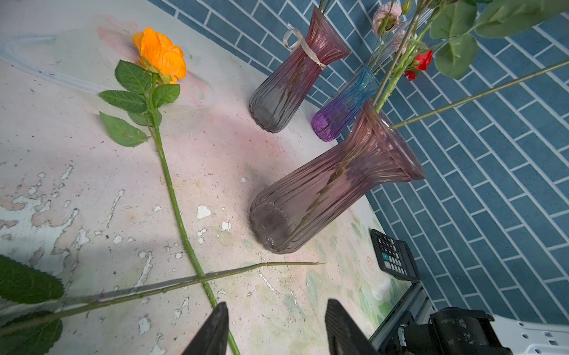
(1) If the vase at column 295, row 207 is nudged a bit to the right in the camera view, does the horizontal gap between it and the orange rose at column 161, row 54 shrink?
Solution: No
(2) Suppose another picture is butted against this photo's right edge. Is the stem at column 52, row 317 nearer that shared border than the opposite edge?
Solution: No
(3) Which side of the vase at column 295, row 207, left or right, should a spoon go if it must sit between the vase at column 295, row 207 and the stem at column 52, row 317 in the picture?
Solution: Left
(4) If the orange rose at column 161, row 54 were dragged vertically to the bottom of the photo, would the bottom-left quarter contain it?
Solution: Yes
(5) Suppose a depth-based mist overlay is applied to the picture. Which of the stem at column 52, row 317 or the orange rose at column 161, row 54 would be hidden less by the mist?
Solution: The stem
